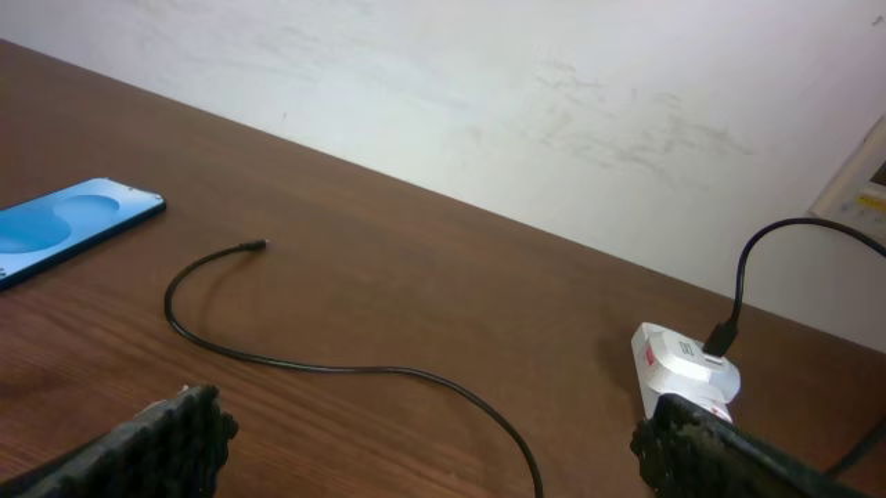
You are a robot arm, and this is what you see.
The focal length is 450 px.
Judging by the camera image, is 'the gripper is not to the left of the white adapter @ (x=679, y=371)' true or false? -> false
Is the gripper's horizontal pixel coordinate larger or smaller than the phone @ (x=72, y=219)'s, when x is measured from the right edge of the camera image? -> smaller
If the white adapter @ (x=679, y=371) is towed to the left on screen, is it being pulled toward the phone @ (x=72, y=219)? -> yes
